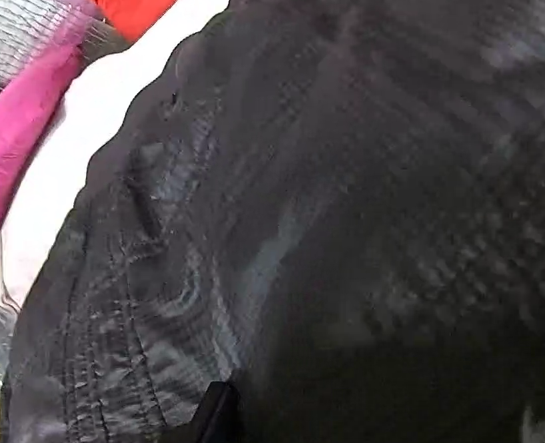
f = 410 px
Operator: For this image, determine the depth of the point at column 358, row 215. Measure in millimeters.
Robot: The camera is 76 millimeters from the point at column 358, row 215.
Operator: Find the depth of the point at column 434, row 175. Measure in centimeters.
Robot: The point at column 434, row 175 sits about 6.5 centimeters away.
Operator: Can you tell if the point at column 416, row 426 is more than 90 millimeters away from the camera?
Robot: no
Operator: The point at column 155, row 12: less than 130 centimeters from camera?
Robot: yes
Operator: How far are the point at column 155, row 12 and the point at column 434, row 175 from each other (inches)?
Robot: 30.0 inches or so.
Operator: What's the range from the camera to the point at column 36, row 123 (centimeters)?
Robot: Close to 57.1 centimeters.
